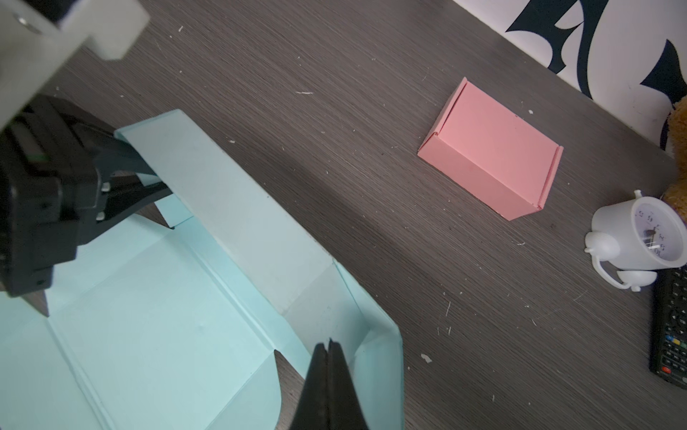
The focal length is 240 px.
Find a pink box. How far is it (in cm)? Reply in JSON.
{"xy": [487, 149], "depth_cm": 28.8}
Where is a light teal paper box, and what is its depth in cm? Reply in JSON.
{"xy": [151, 278], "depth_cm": 21.9}
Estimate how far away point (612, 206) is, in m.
0.323
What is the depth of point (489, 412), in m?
0.247
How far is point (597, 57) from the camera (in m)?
0.400
